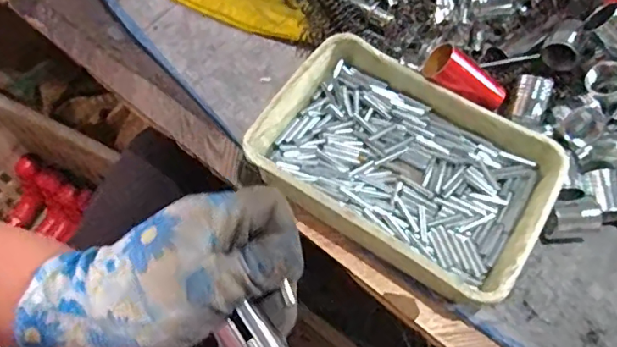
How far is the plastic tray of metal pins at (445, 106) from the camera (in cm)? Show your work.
Opposite edges: (270, 99), (537, 241)
True size: about 22.2 cm
Size in pixels = sqrt((537 - 270)^2 + (241 - 99)^2) = 302 px
Focal length: about 530 px
Depth = focal length * true size / size in pixels = 530 * 22.2 / 302 = 39.0 cm
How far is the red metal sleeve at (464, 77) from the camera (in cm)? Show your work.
Opposite edges: (429, 55), (502, 102)
True size: about 6.8 cm
Size in pixels = sqrt((502 - 429)^2 + (102 - 55)^2) = 87 px
Depth = focal length * true size / size in pixels = 530 * 6.8 / 87 = 41.4 cm
